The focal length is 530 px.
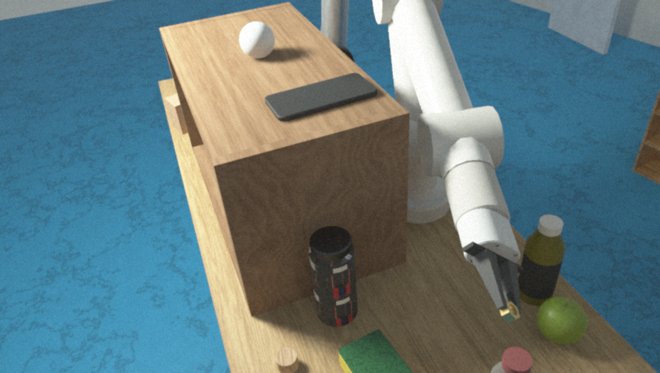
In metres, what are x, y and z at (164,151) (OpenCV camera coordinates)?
(-0.841, -0.180, 2.708)

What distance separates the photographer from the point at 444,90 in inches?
29.39

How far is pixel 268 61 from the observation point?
856mm

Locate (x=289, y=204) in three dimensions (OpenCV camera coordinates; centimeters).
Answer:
(-5.4, 2.4, 70.6)

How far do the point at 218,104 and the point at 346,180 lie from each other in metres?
0.213

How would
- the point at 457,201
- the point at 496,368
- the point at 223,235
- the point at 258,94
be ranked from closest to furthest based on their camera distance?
the point at 496,368, the point at 457,201, the point at 258,94, the point at 223,235

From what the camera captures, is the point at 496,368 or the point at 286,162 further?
the point at 286,162

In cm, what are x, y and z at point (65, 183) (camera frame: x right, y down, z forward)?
(-126.3, -1.7, 254.4)

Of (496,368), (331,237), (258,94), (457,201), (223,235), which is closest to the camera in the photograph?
(496,368)

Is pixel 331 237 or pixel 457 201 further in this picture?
pixel 331 237

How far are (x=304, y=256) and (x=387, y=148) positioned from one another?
19.7 centimetres

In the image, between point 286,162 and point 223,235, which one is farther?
point 223,235

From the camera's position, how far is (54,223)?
7.568ft

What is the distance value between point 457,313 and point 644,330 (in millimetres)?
1230

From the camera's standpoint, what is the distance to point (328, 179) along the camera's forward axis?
70.8 cm

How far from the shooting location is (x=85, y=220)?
2.308 meters

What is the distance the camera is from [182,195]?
2401 mm

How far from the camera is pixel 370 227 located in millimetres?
788

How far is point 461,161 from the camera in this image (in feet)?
2.247

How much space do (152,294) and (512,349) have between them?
162.0 cm

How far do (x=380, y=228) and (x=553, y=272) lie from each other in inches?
9.79

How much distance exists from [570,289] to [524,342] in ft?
0.425

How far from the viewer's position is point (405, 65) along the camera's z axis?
848 millimetres
